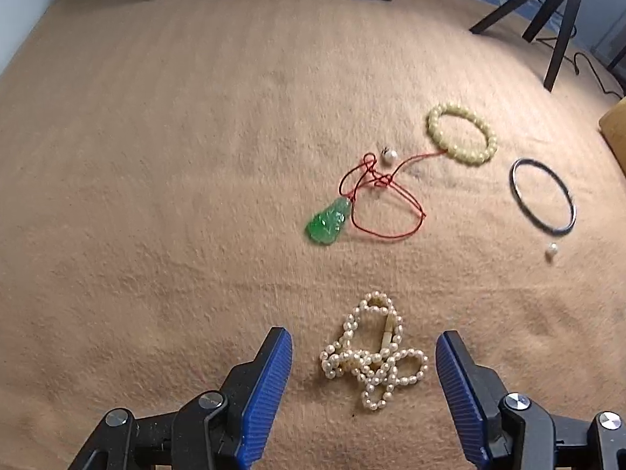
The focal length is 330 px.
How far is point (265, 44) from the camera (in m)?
0.227
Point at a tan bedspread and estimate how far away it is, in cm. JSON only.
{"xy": [118, 246], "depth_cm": 14.1}
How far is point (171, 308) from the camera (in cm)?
13.9
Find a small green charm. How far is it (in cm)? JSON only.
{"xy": [325, 226], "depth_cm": 17.4}
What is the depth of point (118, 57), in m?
0.188
